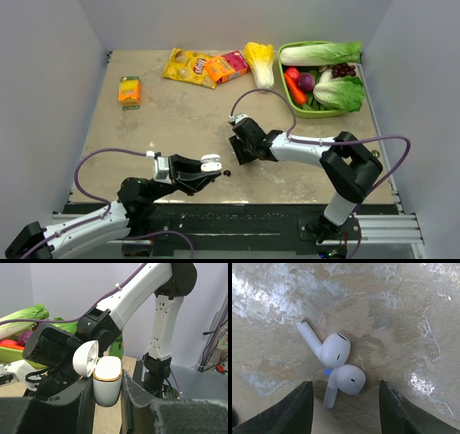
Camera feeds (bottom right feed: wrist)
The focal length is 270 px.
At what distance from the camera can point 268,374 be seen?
0.509 feet

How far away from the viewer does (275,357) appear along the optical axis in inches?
5.98

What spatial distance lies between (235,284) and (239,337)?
0.029 meters

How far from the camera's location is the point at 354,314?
0.462ft

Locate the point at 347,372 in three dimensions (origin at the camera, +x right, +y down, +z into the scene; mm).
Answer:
(1, 13, 144)

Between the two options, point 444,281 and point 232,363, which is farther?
point 232,363

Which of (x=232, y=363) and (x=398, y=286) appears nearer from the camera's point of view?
(x=398, y=286)

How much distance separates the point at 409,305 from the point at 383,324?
16 millimetres

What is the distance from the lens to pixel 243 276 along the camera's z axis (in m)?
0.140

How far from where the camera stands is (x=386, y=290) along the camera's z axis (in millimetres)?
136

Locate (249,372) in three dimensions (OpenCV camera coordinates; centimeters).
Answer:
(-5.6, 1.4, 15.6)

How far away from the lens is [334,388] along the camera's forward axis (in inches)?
5.93

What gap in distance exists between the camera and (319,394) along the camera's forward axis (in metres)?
0.157

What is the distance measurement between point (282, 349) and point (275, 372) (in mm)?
14

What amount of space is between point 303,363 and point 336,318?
32 mm

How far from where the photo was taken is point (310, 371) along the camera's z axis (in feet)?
0.501

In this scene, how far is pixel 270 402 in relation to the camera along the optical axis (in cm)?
16.1

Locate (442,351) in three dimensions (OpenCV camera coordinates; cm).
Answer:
(5.1, 0.1, 14.3)

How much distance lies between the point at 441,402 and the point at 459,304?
0.055m

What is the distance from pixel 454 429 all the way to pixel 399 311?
73mm
